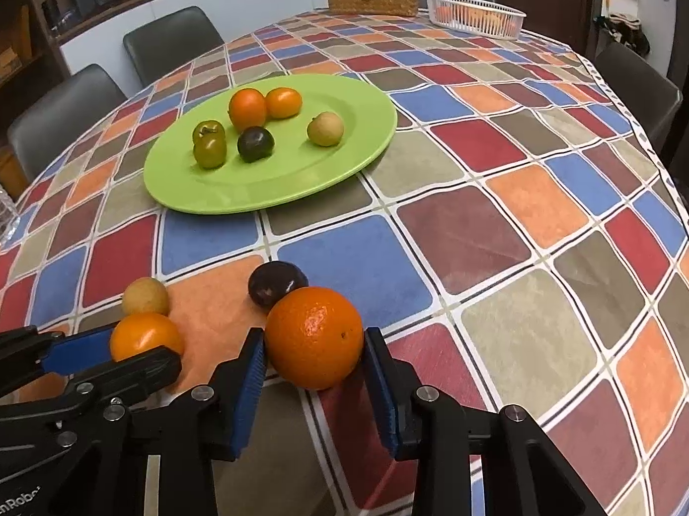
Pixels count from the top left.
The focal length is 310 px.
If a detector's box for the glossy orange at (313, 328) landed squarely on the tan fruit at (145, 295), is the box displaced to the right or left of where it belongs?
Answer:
left
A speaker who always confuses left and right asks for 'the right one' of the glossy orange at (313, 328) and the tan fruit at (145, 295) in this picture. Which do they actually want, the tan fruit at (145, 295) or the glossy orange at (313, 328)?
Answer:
the tan fruit
